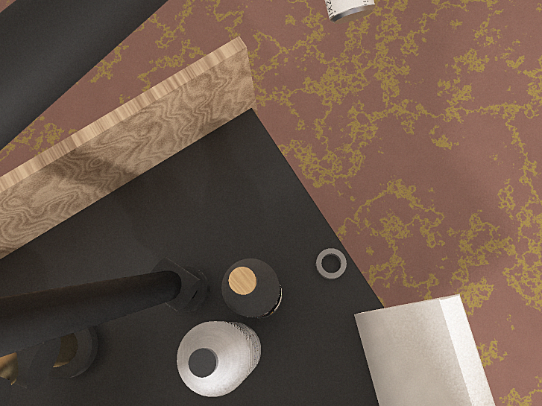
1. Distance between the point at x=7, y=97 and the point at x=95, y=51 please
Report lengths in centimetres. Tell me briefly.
Straight line: 4.5 cm.
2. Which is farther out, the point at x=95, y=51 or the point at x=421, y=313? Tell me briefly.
I'd go with the point at x=421, y=313.
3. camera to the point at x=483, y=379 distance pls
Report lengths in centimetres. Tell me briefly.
Approximately 35.1 cm.
